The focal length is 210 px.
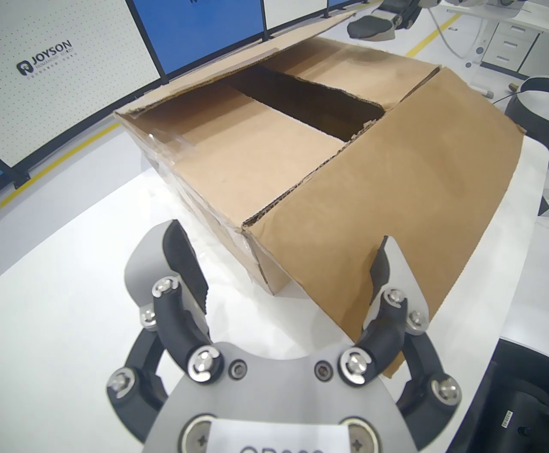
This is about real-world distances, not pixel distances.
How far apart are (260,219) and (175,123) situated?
0.163 meters

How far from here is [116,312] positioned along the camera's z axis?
0.265 m

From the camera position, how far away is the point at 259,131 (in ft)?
0.620

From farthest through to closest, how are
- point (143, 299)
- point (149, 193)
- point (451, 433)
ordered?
1. point (149, 193)
2. point (451, 433)
3. point (143, 299)

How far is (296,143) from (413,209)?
0.105 meters

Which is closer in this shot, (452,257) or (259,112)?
(452,257)

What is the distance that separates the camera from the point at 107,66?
1562mm

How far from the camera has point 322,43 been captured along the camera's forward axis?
0.288 meters

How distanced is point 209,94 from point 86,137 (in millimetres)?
2253

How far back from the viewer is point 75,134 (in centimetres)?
164.6

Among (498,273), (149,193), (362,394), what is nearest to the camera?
(362,394)

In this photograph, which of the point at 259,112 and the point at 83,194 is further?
the point at 83,194

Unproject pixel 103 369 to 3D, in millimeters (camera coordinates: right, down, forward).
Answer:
(-214, 172, 230)

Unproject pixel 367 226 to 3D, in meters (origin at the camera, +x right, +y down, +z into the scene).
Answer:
(0.057, 0.000, 0.132)

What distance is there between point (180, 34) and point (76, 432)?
9.002 ft

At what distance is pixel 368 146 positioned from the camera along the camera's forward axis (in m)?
0.158

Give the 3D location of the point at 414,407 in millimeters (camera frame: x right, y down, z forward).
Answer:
(44, 60, 62)

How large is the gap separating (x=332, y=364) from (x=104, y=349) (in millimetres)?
319

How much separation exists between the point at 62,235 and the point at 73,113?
2.038 meters

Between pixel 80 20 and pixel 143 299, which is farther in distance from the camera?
pixel 80 20

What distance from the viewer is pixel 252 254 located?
0.524 ft

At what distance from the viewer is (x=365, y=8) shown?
10.689 ft

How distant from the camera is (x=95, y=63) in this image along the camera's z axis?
1496 millimetres
